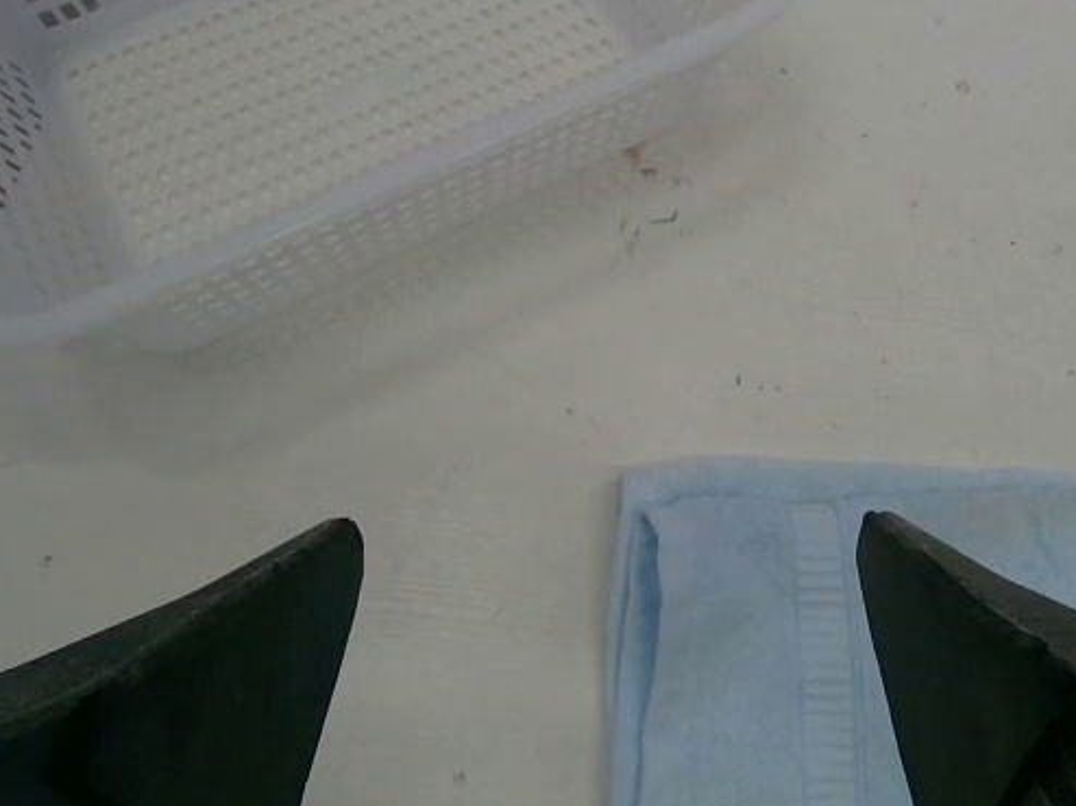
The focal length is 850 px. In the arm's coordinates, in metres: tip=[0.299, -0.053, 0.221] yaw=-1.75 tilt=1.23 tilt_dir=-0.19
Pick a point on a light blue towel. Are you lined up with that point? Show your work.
Light blue towel: at (759, 785)
Spot straight below the gripper: (615, 643)
Gap right in the picture ≈ 0.055 m
Gap up in the picture ≈ -0.053 m
Picture right, in the arm's axes = (cos(yaw), sin(yaw)) = (cos(-1.75), sin(-1.75)) = (-0.178, -0.984)
Picture up, in the arm's axes = (-sin(yaw), cos(yaw)) = (0.984, -0.178)
Move = gap right * picture right + gap up * picture up = 0.055 * (-0.178, -0.984) + (-0.053) * (0.984, -0.178) = (-0.062, -0.045) m
New position = tip + move = (0.299, -0.053) + (-0.062, -0.045) = (0.237, -0.098) m
Length of the move = sqrt((-0.062)^2 + (-0.045)^2) = 0.077 m
Lined up (within 0.02 m)? 0.077 >= 0.02, so no
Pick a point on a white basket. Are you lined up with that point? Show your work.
White basket: at (240, 77)
Spot straight below the gripper: (615, 643)
Gap right in the picture ≈ -0.196 m
Gap up in the picture ≈ 0.278 m
Picture right, in the arm's axes = (cos(yaw), sin(yaw)) = (cos(-1.75), sin(-1.75)) = (-0.178, -0.984)
Picture up, in the arm's axes = (-sin(yaw), cos(yaw)) = (0.984, -0.178)
Move = gap right * picture right + gap up * picture up = -0.196 * (-0.178, -0.984) + 0.278 * (0.984, -0.178) = (0.308, 0.143) m
New position = tip + move = (0.299, -0.053) + (0.308, 0.143) = (0.607, 0.090) m
Length of the move = sqrt(0.308^2 + 0.143^2) = 0.340 m
Lined up (within 0.02 m)? 0.340 >= 0.02, so no
